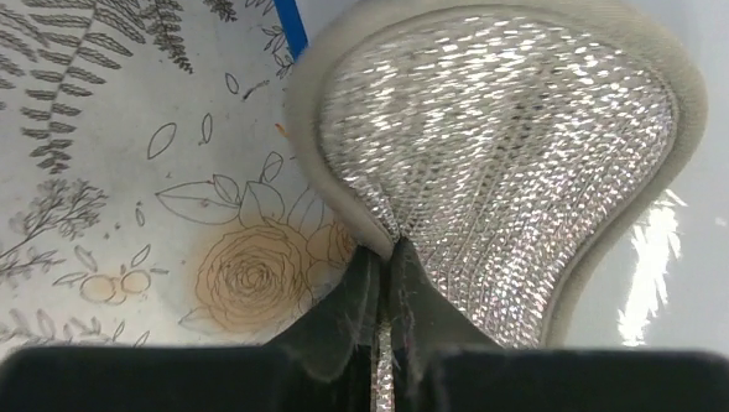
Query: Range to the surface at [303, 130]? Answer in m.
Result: approximately 0.122 m
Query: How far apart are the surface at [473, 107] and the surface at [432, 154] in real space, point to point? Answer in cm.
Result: approximately 1.5 cm
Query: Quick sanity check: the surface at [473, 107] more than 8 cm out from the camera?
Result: yes
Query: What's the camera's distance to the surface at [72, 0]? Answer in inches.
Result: approximately 5.3 in
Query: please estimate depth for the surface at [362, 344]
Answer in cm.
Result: approximately 8.0 cm
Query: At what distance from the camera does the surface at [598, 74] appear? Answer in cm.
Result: approximately 11.8 cm
